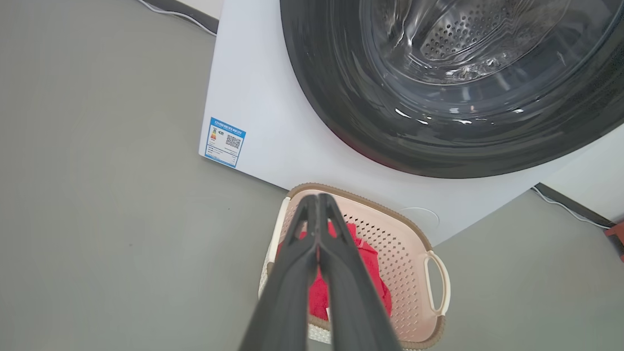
Q1. i need the depth for the spot at x=556, y=194
a) 1.171 m b) 0.460 m c) 0.734 m
A1. a) 1.171 m

Q2. What's the distance from my viewpoint to the spot at x=184, y=305?
a) 0.410 m b) 0.234 m c) 0.721 m
A2. a) 0.410 m

Q3. Let me know the depth of the spot at x=128, y=121.
a) 0.132 m b) 0.063 m c) 0.583 m d) 0.277 m
A3. c) 0.583 m

Q4. Work out how far the spot at x=477, y=314 is from the camera's viewpoint.
a) 0.677 m b) 1.372 m
A4. a) 0.677 m

Q5. What's the depth of the spot at x=324, y=83 in this frame?
a) 0.412 m b) 0.716 m
A5. a) 0.412 m

Q6. Checking: how far is the spot at x=236, y=48 from my camera right now?
a) 0.273 m b) 0.406 m
A6. b) 0.406 m

Q7. dist the spot at x=236, y=48 to the spot at x=324, y=83?
a) 0.265 m b) 0.135 m
A7. b) 0.135 m

